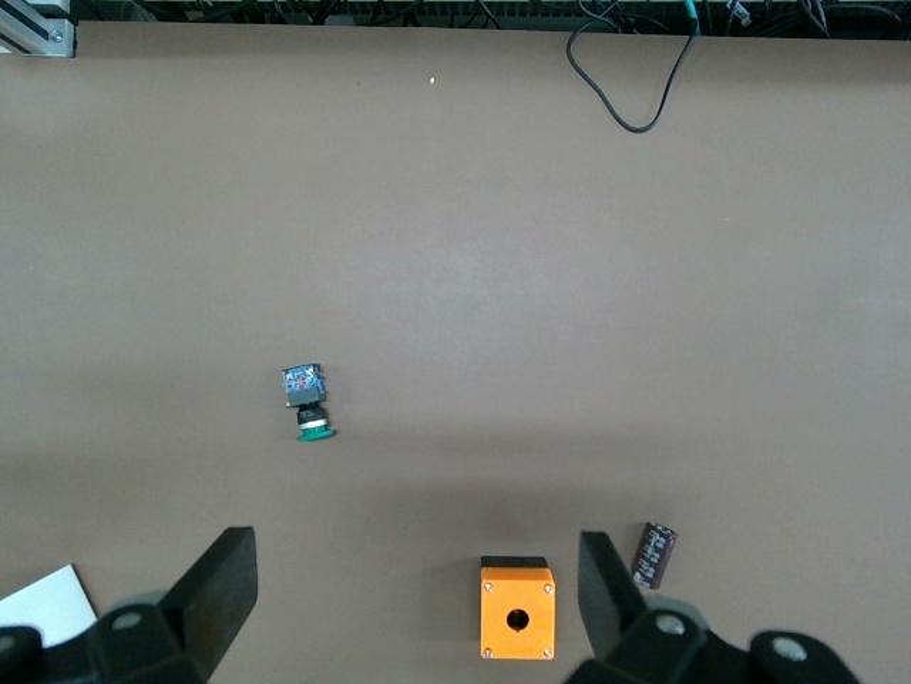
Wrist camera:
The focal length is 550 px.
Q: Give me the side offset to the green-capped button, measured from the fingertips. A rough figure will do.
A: left by 145 mm
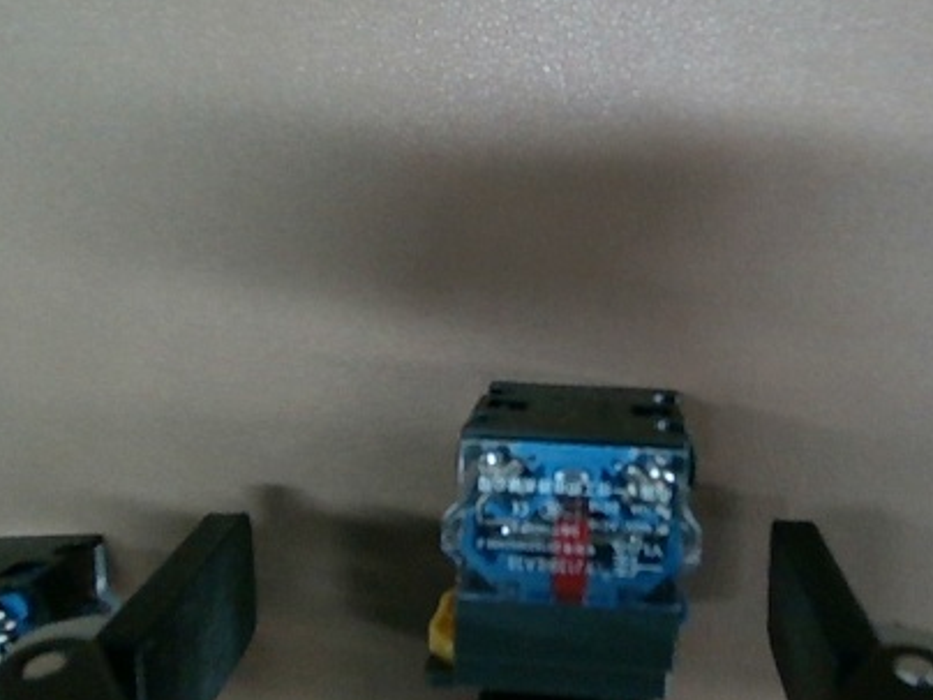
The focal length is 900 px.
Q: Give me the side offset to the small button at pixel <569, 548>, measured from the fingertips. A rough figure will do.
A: right by 9 mm
